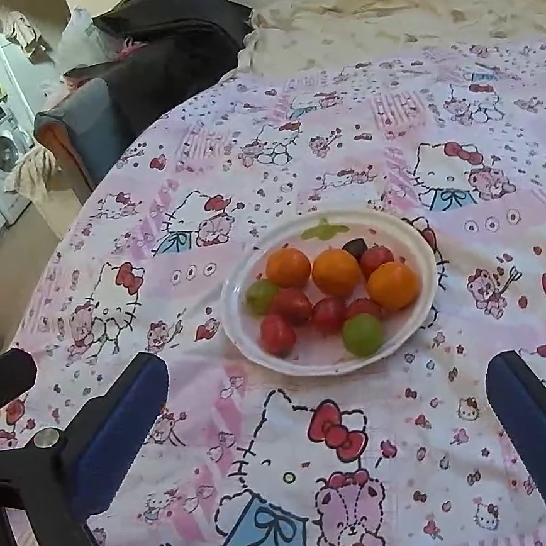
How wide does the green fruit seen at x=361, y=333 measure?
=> 31 millimeters
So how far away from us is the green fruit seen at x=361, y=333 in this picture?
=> 288 millimeters
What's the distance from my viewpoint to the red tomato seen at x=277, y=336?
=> 313 millimeters
